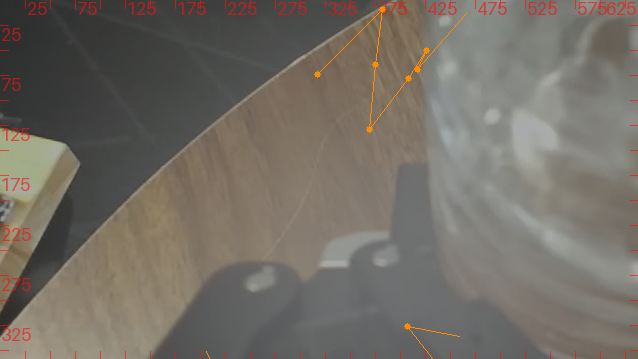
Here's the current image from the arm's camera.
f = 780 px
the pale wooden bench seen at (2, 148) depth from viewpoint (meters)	0.557
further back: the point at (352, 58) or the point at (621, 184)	point at (352, 58)
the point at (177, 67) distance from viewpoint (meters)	1.456
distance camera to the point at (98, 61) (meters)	1.479
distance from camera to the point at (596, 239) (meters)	0.118
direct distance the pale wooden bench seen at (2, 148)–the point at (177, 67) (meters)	0.919
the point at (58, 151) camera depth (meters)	0.557
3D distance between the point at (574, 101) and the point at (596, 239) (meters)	0.022
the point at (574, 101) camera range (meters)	0.115
